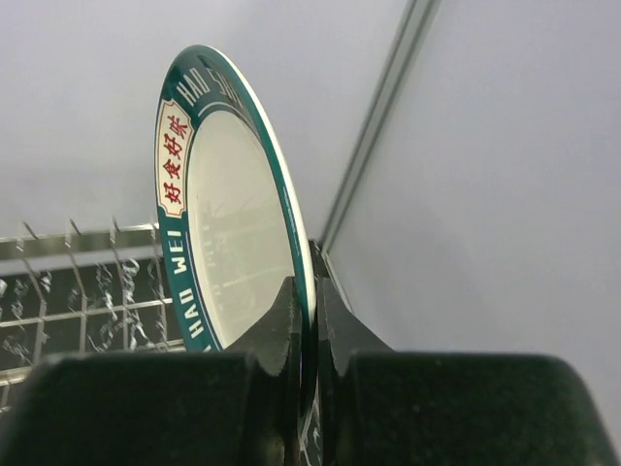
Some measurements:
The point at (x=579, y=313) sits 0.354 meters from the camera.
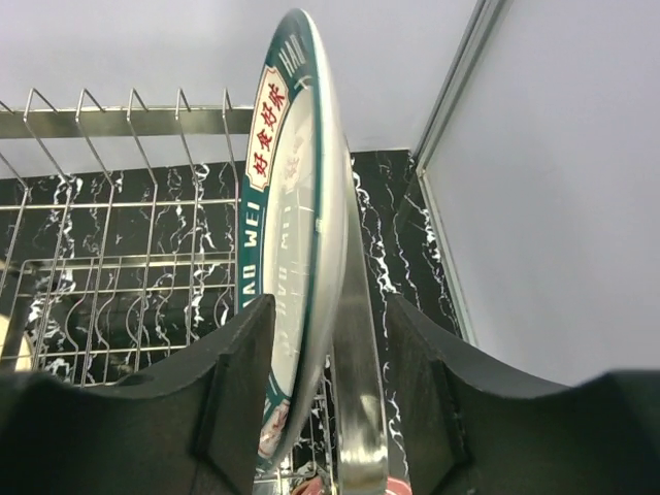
The point at (x=617, y=272) sits 0.361 meters from the camera.
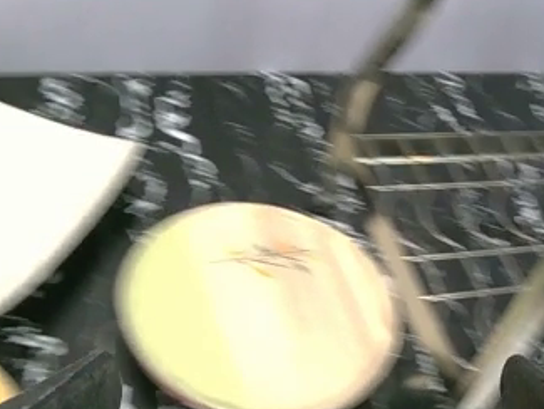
The point at (x=484, y=326) sits 0.543 meters from the camera.
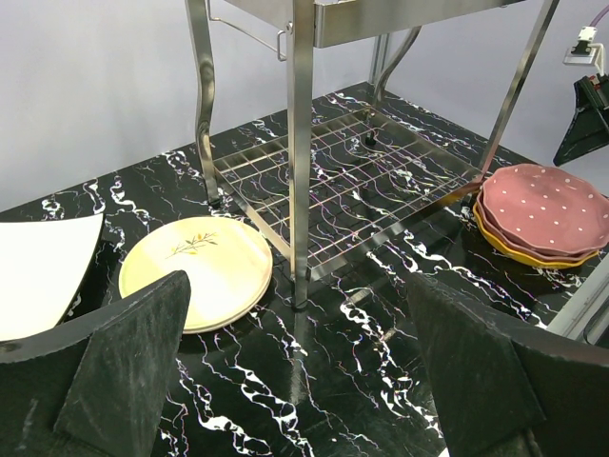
The point at (x=463, y=241) sits 0.612 meters from the camera.
